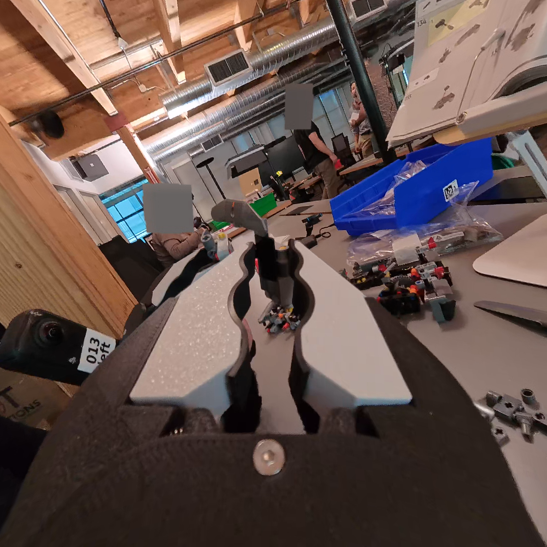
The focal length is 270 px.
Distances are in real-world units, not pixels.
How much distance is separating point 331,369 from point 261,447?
0.026 meters

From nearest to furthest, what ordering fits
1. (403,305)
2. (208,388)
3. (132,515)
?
(132,515) < (208,388) < (403,305)

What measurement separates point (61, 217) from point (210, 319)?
2.221 feet

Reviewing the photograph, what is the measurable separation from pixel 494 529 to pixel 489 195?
63.3 centimetres

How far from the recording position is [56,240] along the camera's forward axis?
527 millimetres

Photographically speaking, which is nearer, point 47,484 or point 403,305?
point 47,484

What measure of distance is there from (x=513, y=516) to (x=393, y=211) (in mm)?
592

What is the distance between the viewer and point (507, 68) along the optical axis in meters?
0.242

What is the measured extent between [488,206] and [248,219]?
20.59 inches

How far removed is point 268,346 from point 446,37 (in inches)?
19.46

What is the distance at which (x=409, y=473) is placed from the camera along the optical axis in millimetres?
48

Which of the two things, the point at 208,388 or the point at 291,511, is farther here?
the point at 208,388

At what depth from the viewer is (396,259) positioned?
17.06 inches

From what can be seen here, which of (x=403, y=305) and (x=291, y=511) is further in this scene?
(x=403, y=305)

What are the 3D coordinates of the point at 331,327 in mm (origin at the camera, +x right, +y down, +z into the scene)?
(17, 16, 82)

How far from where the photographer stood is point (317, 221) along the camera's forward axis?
1029mm

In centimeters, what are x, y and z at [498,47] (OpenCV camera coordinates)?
(23.6, -23.7, 28.2)

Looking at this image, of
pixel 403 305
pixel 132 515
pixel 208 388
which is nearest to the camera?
pixel 132 515

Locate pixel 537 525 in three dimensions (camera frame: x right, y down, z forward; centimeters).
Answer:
(13.8, 13.2, 14.4)

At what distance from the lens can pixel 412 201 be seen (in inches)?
19.87

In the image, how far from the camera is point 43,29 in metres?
2.443

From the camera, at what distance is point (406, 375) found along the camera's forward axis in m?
0.069

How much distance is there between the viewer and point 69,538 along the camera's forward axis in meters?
0.041
